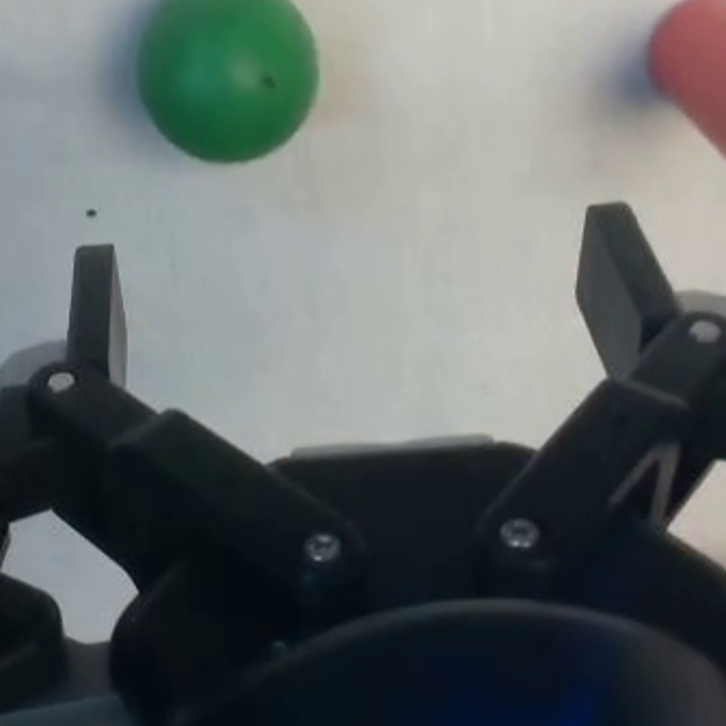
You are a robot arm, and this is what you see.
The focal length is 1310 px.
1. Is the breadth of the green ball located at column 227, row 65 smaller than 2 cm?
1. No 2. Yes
1. No
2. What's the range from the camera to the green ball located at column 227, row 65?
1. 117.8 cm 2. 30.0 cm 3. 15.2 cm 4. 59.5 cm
2. 30.0 cm
